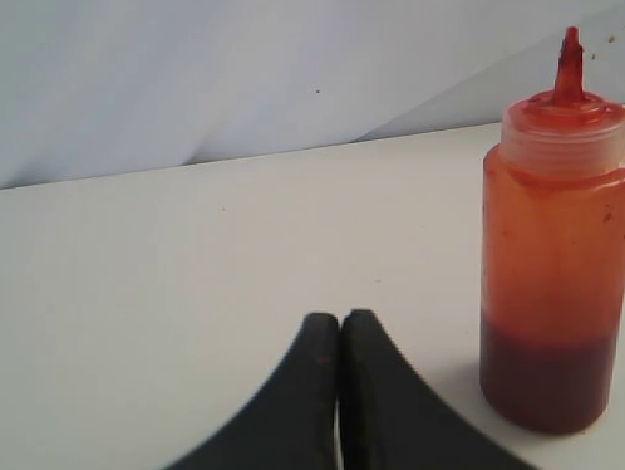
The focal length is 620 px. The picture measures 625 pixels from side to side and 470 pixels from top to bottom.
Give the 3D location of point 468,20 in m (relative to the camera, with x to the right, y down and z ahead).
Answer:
(0.161, -0.221, 0.628)

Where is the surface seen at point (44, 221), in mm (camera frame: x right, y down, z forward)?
(-259, -13, 612)

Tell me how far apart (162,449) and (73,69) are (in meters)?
0.405

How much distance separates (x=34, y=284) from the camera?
51.9cm

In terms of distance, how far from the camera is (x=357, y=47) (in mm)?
629

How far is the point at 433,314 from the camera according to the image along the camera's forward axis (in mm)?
426

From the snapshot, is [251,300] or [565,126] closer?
[565,126]

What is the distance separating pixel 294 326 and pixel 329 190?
0.665 ft

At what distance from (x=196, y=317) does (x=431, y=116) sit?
370mm

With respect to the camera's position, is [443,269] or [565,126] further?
[443,269]

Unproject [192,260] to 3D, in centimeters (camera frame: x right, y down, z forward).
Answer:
(-10.0, 2.1, 52.0)

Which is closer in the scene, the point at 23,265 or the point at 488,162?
the point at 488,162

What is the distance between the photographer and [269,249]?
1.710ft

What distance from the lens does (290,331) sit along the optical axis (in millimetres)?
429

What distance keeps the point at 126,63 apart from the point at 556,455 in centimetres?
50.8

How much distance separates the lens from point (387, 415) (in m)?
0.081

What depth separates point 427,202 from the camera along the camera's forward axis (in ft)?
1.835

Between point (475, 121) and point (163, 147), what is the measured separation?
0.348m

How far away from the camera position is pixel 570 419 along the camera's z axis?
0.326 meters

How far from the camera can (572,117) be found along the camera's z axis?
0.260 meters

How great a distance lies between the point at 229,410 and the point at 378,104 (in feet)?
1.323

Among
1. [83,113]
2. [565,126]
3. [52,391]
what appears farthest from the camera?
[83,113]

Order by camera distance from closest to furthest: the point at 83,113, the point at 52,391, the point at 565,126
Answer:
the point at 565,126 < the point at 52,391 < the point at 83,113
